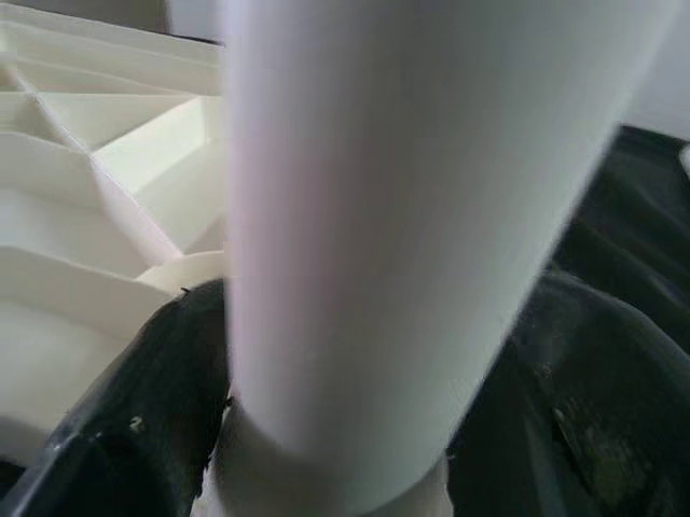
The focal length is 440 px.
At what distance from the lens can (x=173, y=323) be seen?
66mm

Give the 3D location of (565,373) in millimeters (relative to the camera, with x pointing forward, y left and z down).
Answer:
(68, -35, 19)

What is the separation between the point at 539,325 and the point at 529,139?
41 millimetres

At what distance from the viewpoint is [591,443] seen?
64mm

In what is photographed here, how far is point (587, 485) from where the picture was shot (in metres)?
0.063

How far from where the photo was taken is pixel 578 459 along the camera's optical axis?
0.214ft

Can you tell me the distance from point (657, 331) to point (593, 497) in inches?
1.00

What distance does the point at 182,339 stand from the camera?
0.211ft

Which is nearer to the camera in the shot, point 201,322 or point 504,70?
point 504,70

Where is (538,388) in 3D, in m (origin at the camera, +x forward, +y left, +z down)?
(0.070, -0.031, 0.022)

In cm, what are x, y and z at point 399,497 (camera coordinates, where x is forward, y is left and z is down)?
(6.3, -0.8, 3.6)

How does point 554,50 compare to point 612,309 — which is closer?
point 554,50

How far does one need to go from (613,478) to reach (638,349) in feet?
0.060

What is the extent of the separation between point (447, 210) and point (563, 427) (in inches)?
1.77

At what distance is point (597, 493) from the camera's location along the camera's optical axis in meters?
0.061

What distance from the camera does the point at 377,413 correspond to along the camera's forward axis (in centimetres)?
5.5

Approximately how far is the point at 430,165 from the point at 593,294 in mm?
45

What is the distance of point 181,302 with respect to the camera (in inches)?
2.80

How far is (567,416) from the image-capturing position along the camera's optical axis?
0.219 feet

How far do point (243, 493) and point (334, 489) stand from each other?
0.017 metres
